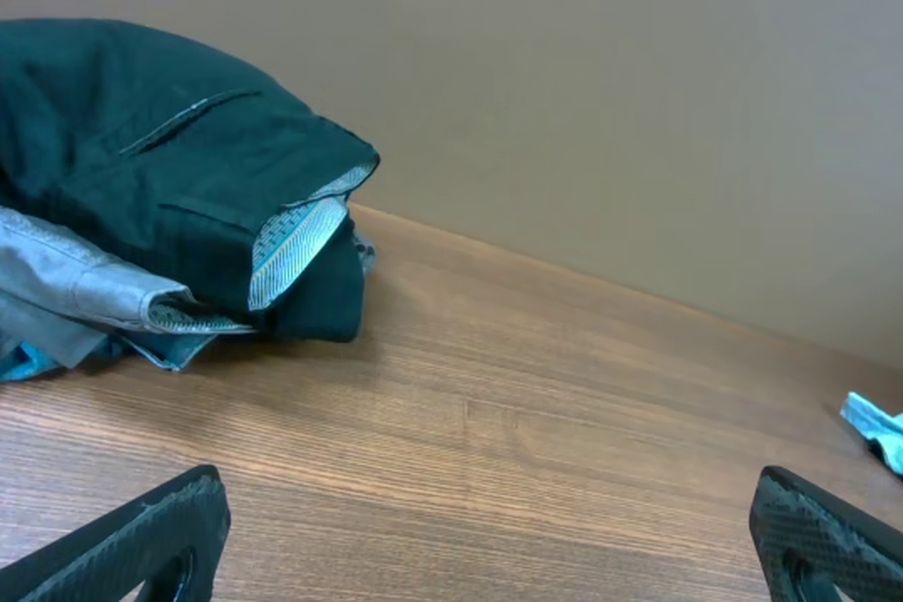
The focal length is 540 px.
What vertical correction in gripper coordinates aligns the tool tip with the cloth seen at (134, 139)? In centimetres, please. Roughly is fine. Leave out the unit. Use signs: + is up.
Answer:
2
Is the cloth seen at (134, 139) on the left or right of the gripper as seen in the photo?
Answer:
left
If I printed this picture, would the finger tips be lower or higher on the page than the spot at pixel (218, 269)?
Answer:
lower
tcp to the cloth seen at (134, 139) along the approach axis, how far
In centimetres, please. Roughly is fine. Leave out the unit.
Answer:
24
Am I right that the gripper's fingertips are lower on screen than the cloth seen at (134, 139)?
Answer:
yes
